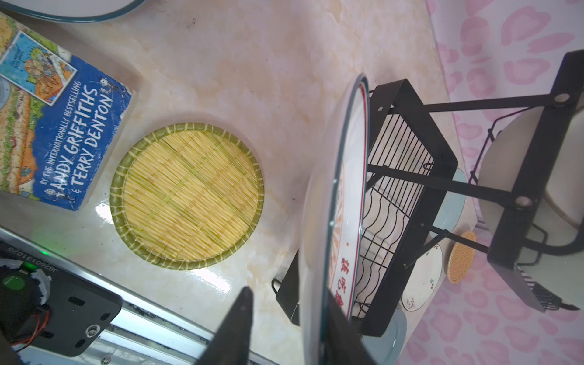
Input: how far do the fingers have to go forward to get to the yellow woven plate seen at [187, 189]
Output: About 17.5cm along the axis.
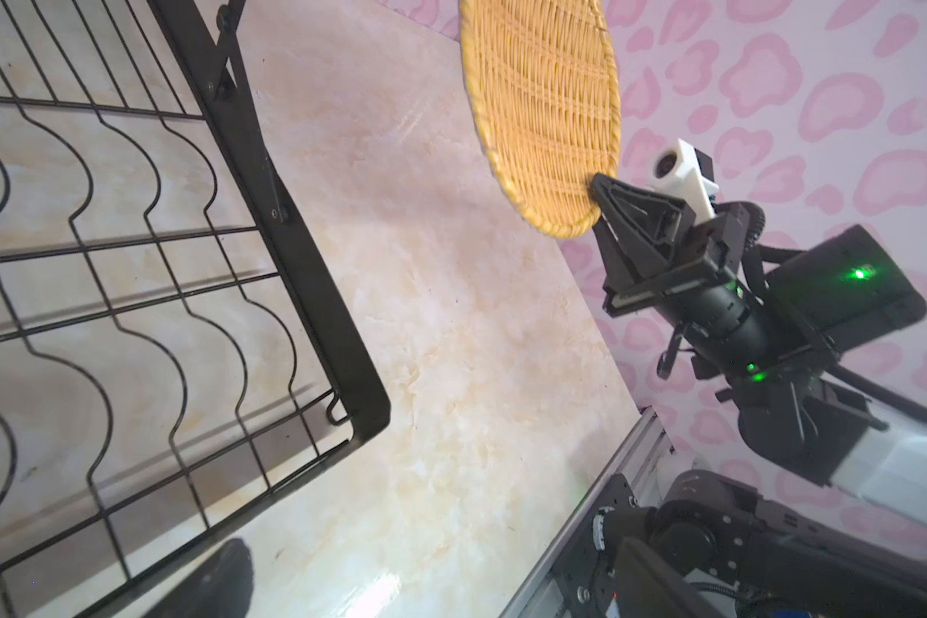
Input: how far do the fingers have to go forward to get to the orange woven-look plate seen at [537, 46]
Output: About 23.4cm along the axis.
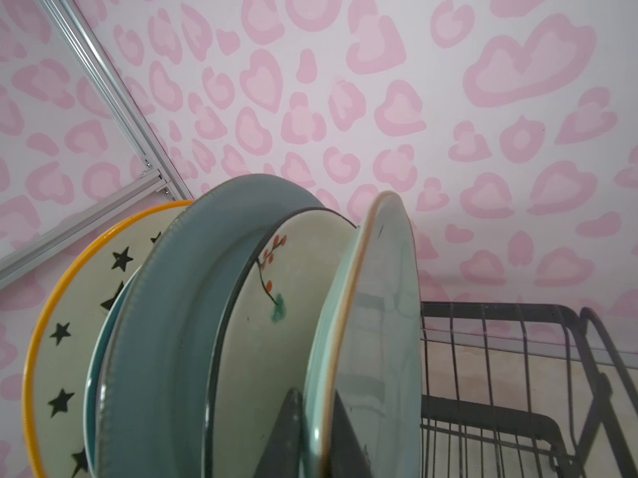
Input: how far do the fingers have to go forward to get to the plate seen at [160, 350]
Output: About 1.3cm along the axis.
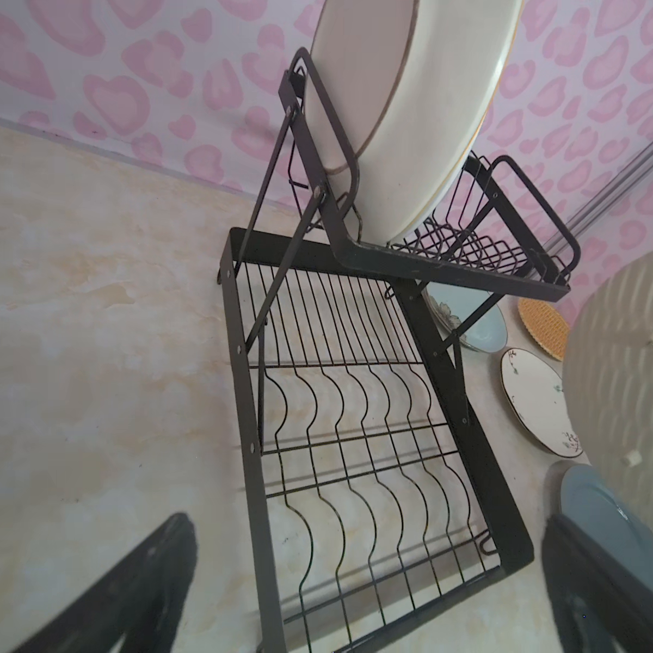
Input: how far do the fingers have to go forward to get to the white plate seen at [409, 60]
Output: About 15.4cm along the axis.
